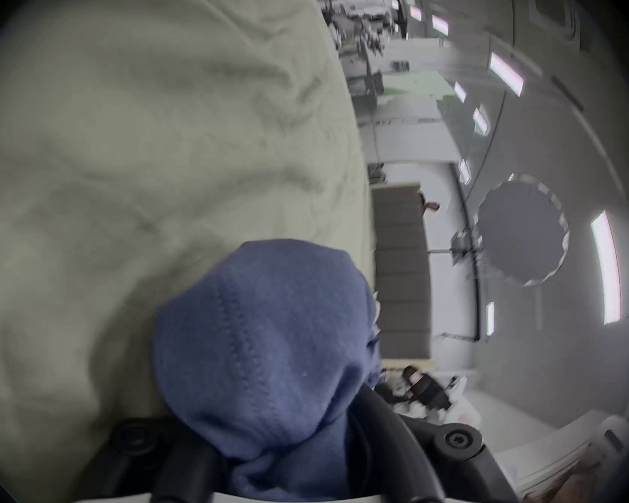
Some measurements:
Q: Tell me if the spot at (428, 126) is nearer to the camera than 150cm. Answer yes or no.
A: No
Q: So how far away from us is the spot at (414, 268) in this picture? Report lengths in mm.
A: Roughly 1171mm
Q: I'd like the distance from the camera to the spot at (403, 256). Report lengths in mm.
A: Roughly 1218mm
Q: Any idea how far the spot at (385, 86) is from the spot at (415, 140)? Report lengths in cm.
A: Roughly 120.1cm
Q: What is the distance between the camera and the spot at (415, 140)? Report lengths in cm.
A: Roughly 273.8cm
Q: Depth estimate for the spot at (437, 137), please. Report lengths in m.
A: Roughly 2.641m
